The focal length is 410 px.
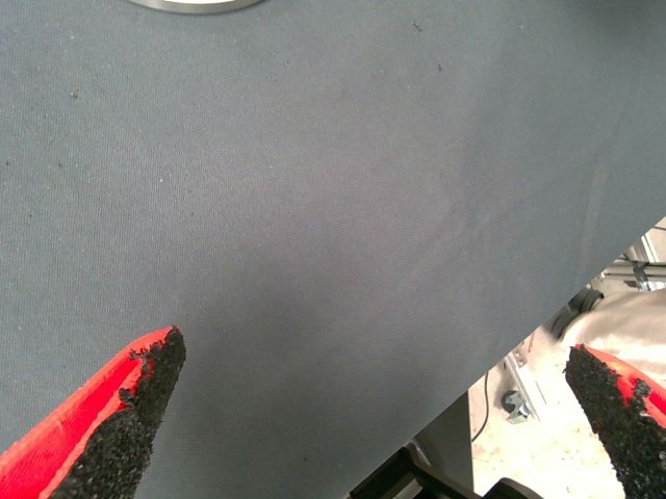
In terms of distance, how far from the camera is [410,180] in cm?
19.5

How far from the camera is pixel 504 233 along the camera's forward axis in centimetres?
21.6

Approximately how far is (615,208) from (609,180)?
0.059 ft

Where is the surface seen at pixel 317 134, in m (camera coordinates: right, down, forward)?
(-0.010, -0.052, 0.178)

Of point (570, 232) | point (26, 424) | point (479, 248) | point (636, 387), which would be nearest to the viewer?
point (636, 387)

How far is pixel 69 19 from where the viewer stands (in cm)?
14.1

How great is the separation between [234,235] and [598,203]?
21.6 centimetres

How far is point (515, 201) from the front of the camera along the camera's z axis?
0.22 m

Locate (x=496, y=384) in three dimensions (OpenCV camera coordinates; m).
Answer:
(0.458, 0.382, 1.176)

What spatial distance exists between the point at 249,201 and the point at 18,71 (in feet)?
0.29

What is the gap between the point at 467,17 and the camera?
0.21 m

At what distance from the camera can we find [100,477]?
0.208 feet

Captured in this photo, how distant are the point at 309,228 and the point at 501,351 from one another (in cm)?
12.3

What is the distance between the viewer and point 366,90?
18.7cm

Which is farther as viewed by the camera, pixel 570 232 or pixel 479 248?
pixel 570 232

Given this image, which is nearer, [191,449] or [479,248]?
[191,449]

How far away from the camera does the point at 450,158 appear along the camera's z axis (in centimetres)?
20.4

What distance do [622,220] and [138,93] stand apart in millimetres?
274

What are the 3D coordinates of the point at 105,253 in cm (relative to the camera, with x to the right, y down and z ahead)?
(-8.6, 0.0, 14.7)

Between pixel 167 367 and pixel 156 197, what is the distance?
87mm

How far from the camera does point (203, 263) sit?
159mm

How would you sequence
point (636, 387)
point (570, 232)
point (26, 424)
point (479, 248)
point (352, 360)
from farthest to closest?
point (570, 232)
point (479, 248)
point (352, 360)
point (26, 424)
point (636, 387)

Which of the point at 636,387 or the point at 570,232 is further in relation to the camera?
the point at 570,232
